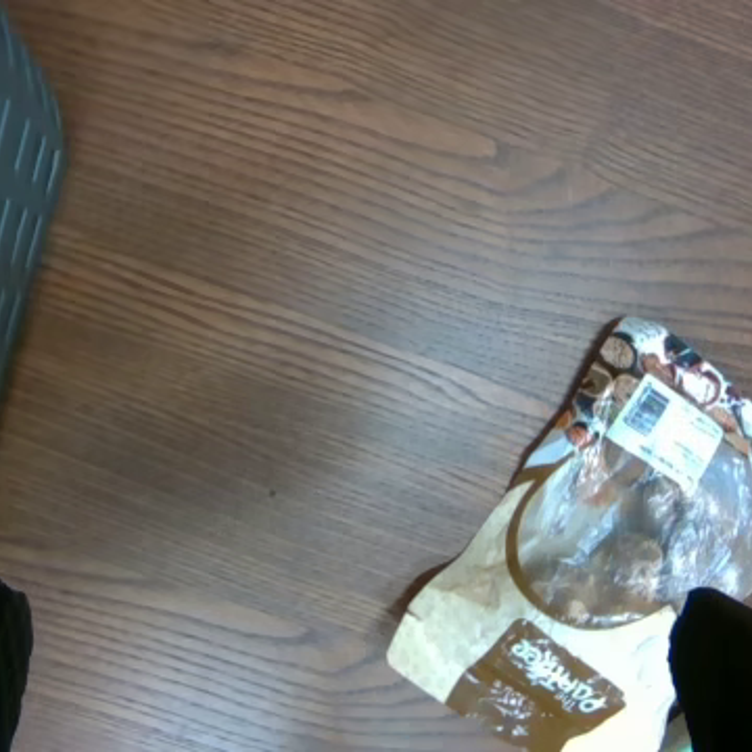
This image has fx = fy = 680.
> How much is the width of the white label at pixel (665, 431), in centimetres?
5.0 centimetres
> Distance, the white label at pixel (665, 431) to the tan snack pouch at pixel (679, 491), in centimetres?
3.1 centimetres
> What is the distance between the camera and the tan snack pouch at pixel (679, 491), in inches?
13.5 inches
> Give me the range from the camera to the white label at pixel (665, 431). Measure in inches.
13.7 inches
